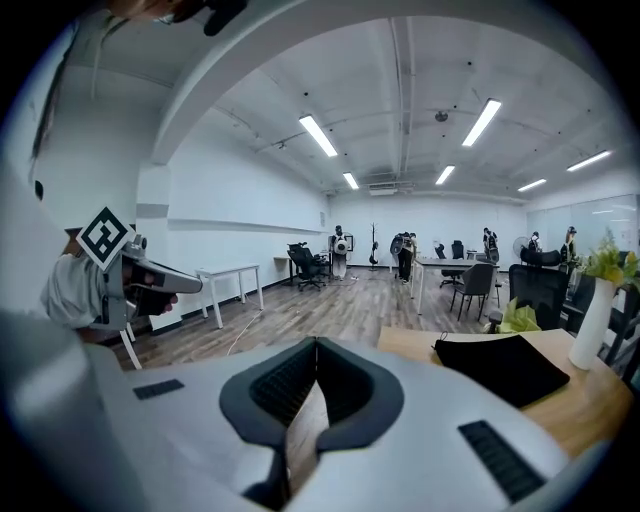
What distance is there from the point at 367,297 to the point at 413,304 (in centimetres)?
81.3

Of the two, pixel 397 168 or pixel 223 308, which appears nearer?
pixel 223 308

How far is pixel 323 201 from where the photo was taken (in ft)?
17.541

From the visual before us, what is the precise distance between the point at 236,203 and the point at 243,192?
0.929ft

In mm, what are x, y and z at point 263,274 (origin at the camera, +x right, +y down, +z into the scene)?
(-1225, 250, 3193)

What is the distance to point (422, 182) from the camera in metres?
4.076

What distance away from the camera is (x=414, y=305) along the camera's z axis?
2.180 m

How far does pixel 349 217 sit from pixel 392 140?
3066 mm

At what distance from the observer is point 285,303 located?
8.328 feet

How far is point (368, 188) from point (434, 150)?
237.4 centimetres

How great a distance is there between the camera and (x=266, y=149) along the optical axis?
9.030 feet

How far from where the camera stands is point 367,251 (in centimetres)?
529.2

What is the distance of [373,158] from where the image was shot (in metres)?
3.441

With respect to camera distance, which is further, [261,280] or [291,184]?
[291,184]

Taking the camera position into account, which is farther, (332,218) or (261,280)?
(332,218)

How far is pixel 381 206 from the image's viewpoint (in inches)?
195.25

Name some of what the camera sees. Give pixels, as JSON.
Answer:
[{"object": "bag", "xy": [500, 367]}]

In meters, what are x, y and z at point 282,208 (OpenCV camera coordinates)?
(-0.910, -1.348, 3.544)
